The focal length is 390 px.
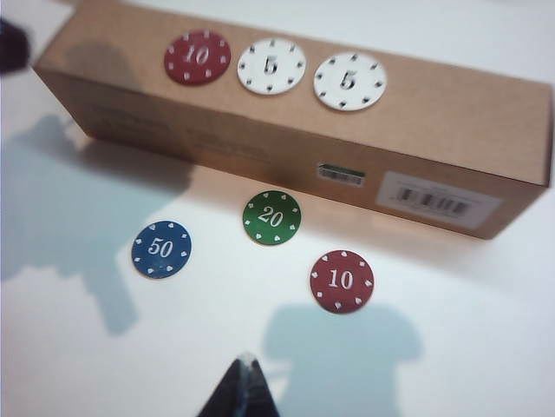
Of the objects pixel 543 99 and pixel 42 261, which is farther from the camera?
pixel 42 261

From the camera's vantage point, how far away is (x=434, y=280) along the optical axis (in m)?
0.23

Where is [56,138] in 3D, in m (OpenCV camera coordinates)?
(-0.170, -0.052, 0.299)

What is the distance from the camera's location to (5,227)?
27.2 centimetres

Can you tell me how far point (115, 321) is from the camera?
24.0cm

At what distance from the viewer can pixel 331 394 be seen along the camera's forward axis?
21.5 cm

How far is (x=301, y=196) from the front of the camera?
26.5 centimetres

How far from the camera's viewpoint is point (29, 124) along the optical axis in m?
0.31

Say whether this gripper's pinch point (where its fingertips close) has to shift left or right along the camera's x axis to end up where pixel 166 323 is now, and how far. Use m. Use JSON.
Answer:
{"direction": "left", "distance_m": 0.060}

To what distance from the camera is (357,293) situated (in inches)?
9.22

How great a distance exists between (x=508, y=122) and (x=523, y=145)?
1.4cm

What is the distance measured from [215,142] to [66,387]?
167 mm

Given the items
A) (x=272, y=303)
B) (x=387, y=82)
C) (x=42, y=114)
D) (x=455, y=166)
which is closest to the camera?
(x=455, y=166)

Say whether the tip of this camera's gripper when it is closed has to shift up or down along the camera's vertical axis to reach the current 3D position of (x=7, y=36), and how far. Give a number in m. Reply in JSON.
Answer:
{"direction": "up", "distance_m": 0.090}

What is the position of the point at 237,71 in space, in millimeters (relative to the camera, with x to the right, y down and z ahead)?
(-26, -77, 224)

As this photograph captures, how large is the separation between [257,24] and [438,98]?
7.41 inches

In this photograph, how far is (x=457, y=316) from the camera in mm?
226

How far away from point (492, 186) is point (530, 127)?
3.5 cm

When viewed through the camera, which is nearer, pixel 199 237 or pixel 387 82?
pixel 387 82

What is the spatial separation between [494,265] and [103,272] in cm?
24.1

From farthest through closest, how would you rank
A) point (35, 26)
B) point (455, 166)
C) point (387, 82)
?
point (35, 26) > point (387, 82) > point (455, 166)

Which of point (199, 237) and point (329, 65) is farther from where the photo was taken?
point (199, 237)

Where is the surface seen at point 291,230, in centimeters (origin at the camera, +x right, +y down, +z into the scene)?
(0.6, 1.5, 25.4)

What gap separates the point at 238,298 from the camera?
0.24 m

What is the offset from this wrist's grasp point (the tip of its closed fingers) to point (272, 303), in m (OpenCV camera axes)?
(0.003, 0.021, 0.141)

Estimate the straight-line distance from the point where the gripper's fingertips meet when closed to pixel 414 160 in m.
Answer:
0.14

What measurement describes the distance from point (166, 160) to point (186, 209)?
1.72 inches
